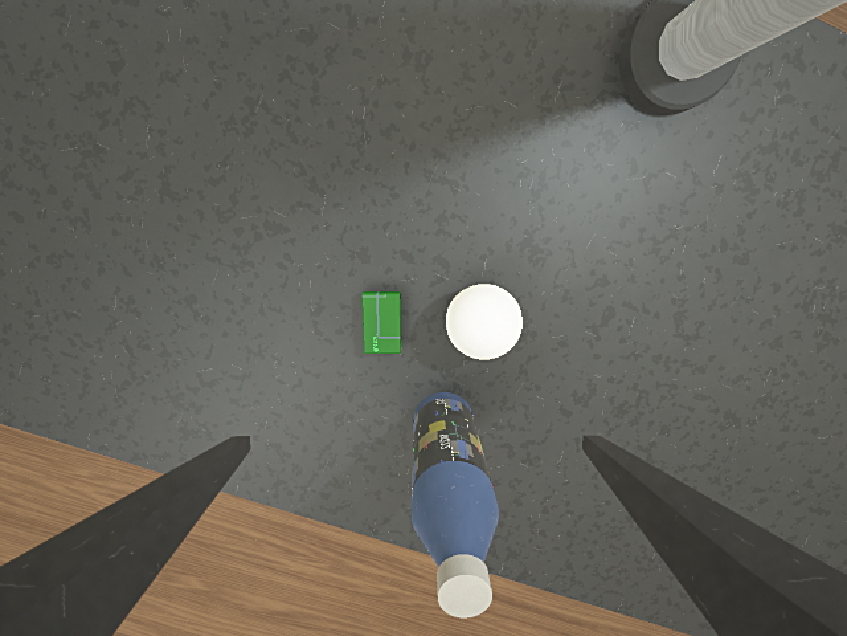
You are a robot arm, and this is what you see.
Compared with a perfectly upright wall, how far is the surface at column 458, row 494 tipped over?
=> approx. 25 deg
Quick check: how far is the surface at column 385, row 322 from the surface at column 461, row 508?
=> approx. 17.2 cm
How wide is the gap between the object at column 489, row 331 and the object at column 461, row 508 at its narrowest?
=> approx. 5.4 cm
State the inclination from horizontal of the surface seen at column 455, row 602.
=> approx. 0 deg
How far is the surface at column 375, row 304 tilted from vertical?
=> approx. 90 deg
